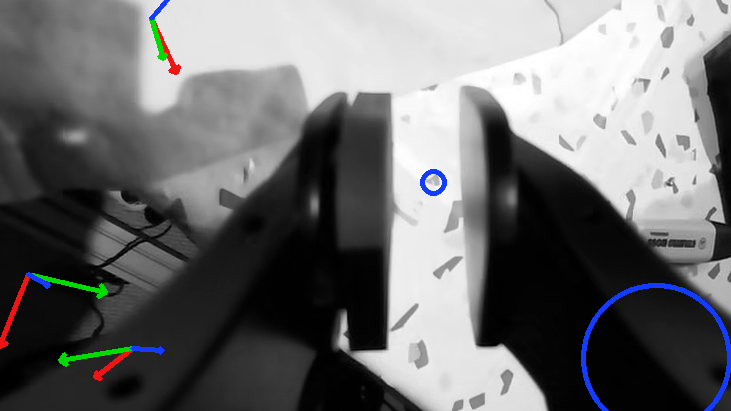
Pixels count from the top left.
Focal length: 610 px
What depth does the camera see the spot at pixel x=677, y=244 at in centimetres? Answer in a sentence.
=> Relative to the camera, the spot at pixel x=677, y=244 sits at a depth of 33.7 centimeters.
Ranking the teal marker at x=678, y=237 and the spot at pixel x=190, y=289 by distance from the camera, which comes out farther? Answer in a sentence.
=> Between the teal marker at x=678, y=237 and the spot at pixel x=190, y=289, the one lying at greater depth is the teal marker at x=678, y=237.
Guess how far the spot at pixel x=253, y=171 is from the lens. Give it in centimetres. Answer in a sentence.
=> The range from the camera to the spot at pixel x=253, y=171 is 22.4 centimeters.
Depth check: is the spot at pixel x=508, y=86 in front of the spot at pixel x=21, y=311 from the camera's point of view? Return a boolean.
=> True
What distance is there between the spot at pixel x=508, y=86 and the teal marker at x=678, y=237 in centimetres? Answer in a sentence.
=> The teal marker at x=678, y=237 lies at a distance from the spot at pixel x=508, y=86 of about 14.9 centimeters.
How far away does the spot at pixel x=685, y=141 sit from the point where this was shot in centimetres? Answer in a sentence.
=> The camera's distance to the spot at pixel x=685, y=141 comes out to 34.8 centimeters.
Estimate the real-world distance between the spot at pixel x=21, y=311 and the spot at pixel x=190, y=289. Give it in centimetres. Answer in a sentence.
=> In the real scene, the spot at pixel x=21, y=311 and the spot at pixel x=190, y=289 are separated by 91.6 centimeters, point to point.
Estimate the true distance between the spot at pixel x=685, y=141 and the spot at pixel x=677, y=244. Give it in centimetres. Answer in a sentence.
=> distance from the spot at pixel x=685, y=141 to the spot at pixel x=677, y=244 is roughly 6.3 centimeters
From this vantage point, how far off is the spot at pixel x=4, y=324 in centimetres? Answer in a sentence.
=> Looking through the camera, the spot at pixel x=4, y=324 is about 86.3 centimeters away.
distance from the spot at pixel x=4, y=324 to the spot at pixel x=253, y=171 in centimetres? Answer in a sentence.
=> The direct distance between the spot at pixel x=4, y=324 and the spot at pixel x=253, y=171 works out to 79.0 centimeters.
